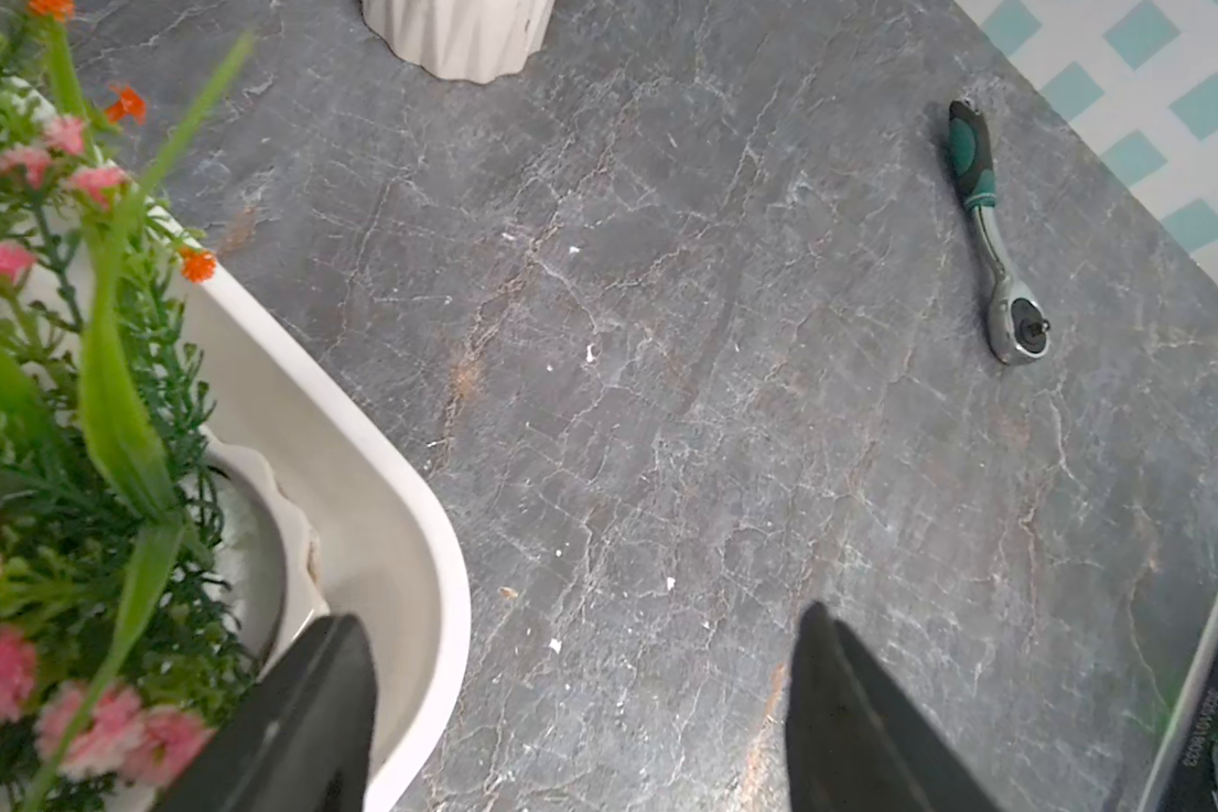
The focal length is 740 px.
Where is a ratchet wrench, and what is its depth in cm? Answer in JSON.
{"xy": [991, 233], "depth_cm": 40.2}
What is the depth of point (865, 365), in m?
0.363
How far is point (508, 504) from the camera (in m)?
0.287
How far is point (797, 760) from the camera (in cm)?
8.9
